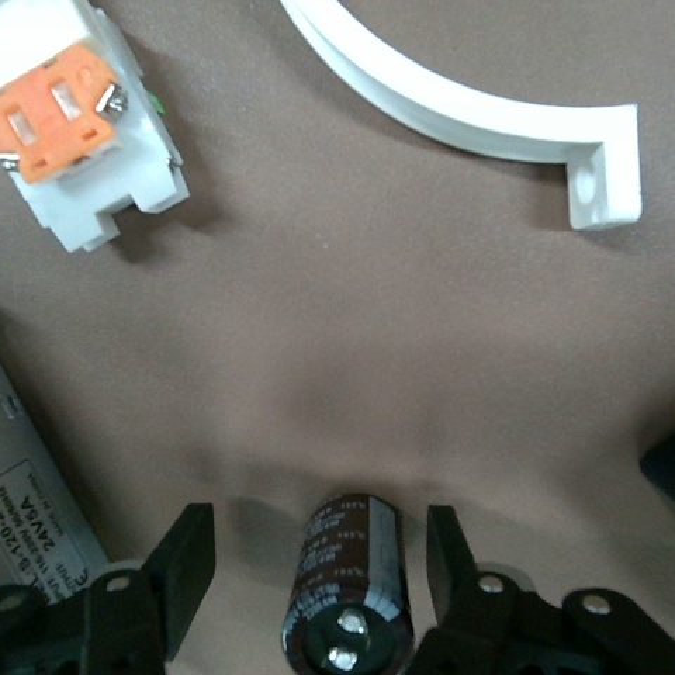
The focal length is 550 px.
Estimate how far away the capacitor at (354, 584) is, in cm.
12.4
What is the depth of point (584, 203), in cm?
13.2
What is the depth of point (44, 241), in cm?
14.9
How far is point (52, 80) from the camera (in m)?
0.114
